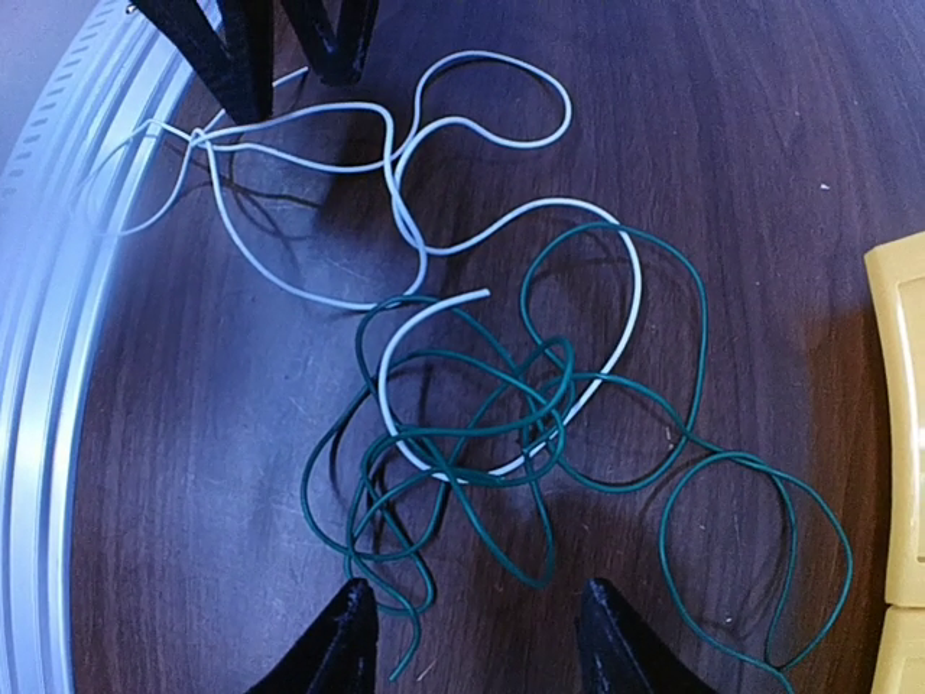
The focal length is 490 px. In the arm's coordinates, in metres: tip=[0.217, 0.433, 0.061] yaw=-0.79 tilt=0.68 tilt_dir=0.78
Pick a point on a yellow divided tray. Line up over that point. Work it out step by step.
Yellow divided tray: at (893, 263)
Spot straight below the gripper: (477, 566)
Gap right in the image ≈ 0.140 m
Gap up in the image ≈ 0.083 m
Image right, in the arm's axes = (cos(yaw), sin(yaw)) = (cos(-0.79), sin(-0.79)) = (0.704, -0.710)
Image up, in the arm's axes = (-sin(yaw), cos(yaw)) = (0.710, 0.704)
Move = gap right · image right + gap up · image up = 0.140 · (0.704, -0.710) + 0.083 · (0.710, 0.704) = (0.157, -0.041) m
Goal = tip + move = (0.217, 0.433) + (0.157, -0.041) = (0.374, 0.392) m
Distance to move = √(0.157² + (-0.041)²) = 0.162 m
Lined up to begin with (within 0.02 m)? 0.162 ≥ 0.02, so no
